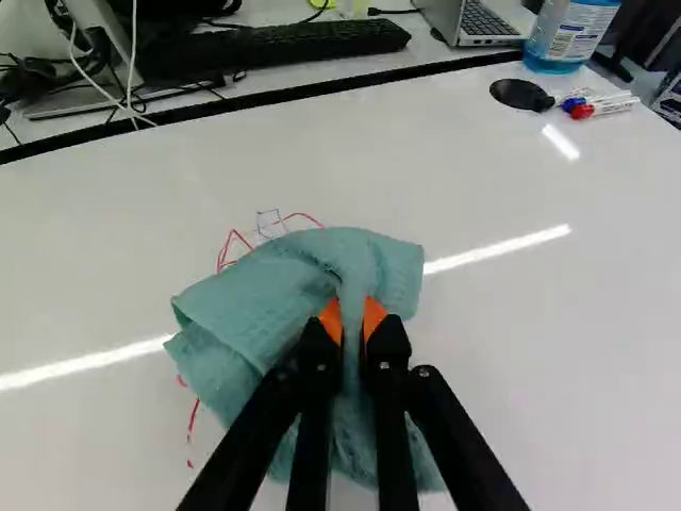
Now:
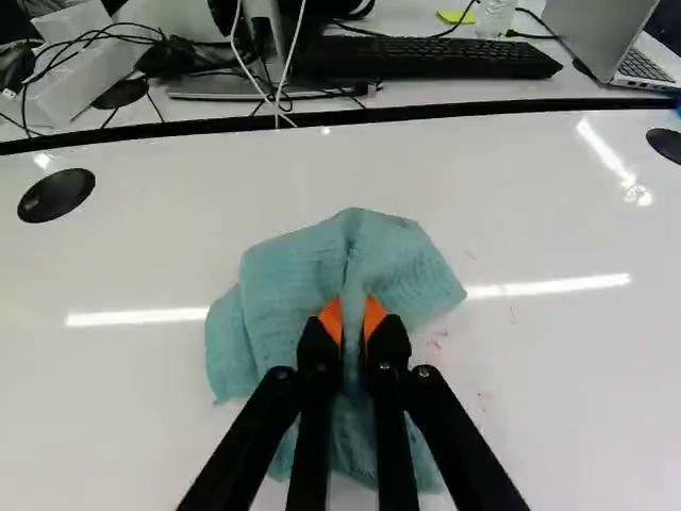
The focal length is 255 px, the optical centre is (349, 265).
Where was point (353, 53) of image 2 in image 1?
[207, 48]
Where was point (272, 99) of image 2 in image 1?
[126, 103]
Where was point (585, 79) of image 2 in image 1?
[439, 45]
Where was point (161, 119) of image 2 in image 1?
[17, 142]
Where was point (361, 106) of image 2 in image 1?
[219, 97]
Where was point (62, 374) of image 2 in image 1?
out of view
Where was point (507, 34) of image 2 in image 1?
[369, 13]
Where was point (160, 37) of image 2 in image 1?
[13, 62]
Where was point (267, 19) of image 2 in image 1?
[101, 28]
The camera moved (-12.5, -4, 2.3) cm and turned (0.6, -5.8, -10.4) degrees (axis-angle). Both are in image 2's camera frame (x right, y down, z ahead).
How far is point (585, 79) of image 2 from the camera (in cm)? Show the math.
Same point in image 1: (439, 45)
Lens distortion: too large to triangulate
Depth by eye ≈ 41.9 cm
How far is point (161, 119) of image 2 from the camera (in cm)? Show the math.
Same point in image 1: (17, 142)
Lens distortion: too large to triangulate
Depth by eye ≈ 35.7 cm
